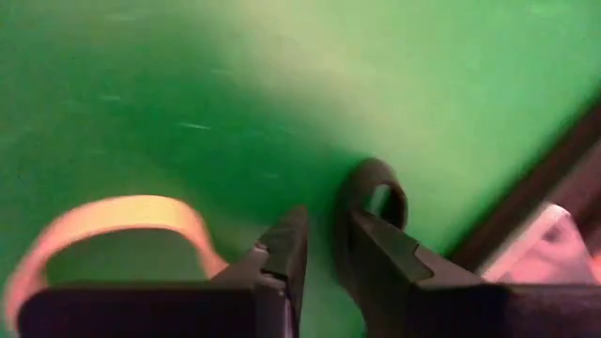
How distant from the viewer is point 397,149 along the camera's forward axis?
12.2 cm

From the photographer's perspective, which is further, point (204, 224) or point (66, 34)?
point (204, 224)

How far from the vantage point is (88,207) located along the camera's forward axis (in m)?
0.09

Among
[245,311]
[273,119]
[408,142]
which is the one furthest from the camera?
[408,142]

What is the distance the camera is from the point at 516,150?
14.5 centimetres

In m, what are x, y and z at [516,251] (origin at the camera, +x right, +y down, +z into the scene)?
(0.102, 0.039, 0.143)

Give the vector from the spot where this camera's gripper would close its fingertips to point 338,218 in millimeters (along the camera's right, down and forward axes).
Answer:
(4, 1, 10)

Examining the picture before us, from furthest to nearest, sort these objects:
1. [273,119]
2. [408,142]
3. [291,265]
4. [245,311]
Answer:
1. [408,142]
2. [273,119]
3. [291,265]
4. [245,311]

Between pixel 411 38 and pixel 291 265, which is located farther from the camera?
pixel 411 38

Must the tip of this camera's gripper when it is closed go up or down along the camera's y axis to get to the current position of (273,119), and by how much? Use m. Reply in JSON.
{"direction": "up", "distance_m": 0.035}

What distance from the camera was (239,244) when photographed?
0.12 m

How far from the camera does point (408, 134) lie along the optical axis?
122mm

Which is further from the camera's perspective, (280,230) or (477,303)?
(280,230)

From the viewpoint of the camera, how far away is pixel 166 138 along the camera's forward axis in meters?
0.09

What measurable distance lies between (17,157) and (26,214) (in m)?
0.02

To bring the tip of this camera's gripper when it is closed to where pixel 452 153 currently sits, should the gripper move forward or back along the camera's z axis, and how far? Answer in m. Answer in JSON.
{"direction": "forward", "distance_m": 0.024}

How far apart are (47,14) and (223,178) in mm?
62

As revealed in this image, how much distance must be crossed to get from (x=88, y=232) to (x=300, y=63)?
0.264 feet

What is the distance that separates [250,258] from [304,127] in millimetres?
54

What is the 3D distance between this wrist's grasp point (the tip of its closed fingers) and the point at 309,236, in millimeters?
19

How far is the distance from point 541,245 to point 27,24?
21.2 cm

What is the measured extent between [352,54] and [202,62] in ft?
0.16

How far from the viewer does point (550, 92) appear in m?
0.14

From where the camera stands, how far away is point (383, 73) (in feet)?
0.36

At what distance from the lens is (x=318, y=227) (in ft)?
0.41

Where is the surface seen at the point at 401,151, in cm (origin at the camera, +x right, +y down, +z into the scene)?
(4.1, -0.7, 12.3)

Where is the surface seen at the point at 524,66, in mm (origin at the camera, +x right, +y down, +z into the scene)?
(96, -43, 129)
